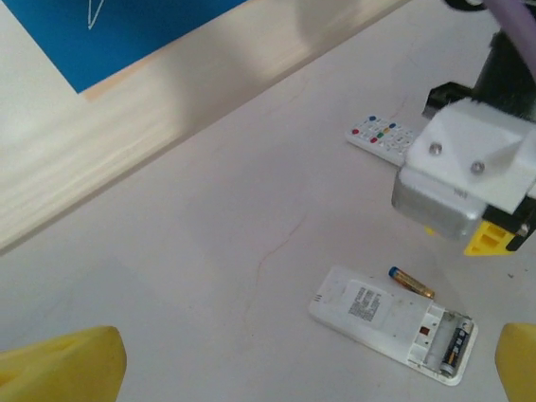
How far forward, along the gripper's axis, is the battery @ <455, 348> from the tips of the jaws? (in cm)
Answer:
13.0
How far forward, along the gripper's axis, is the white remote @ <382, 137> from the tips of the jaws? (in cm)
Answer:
35.9
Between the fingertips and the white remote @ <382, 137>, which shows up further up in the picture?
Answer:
the white remote @ <382, 137>
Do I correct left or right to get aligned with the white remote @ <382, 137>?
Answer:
right
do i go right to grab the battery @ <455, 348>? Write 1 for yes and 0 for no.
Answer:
1
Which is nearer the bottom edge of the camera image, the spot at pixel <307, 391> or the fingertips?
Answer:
the spot at pixel <307, 391>
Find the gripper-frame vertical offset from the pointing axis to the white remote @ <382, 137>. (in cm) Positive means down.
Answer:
4.5
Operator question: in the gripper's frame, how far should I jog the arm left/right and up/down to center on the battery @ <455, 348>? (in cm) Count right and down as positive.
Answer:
10.9, 14.0
